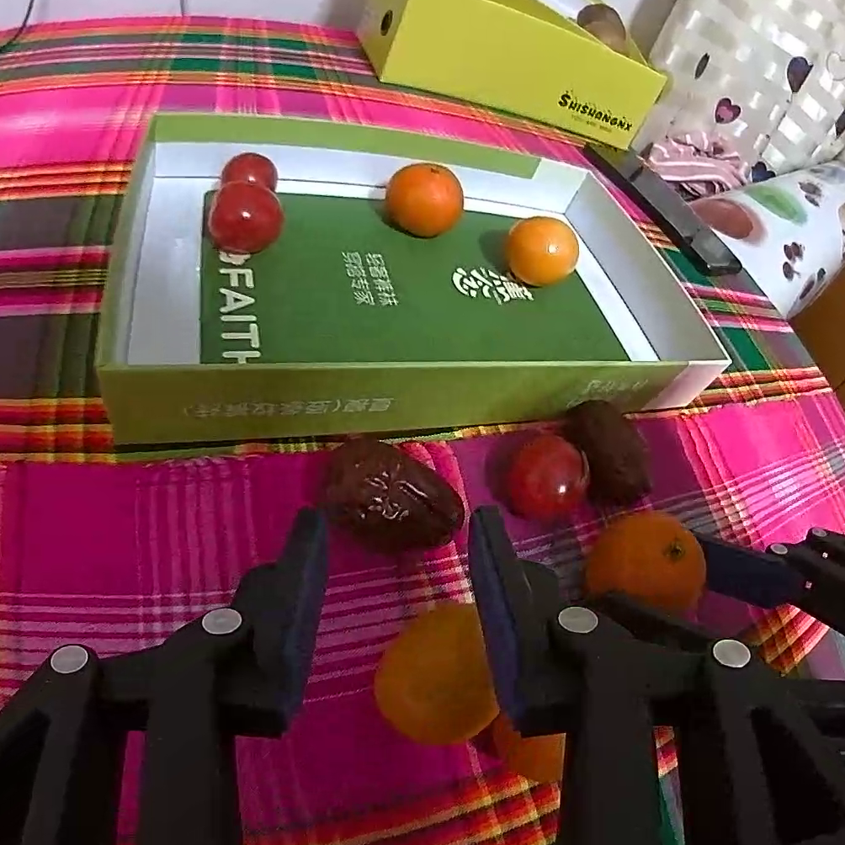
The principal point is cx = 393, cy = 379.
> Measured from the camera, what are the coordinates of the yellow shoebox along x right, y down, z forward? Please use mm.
(58, -293, 333)
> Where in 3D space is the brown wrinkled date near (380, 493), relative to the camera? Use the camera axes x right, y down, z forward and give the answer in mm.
(-4, 28, 133)
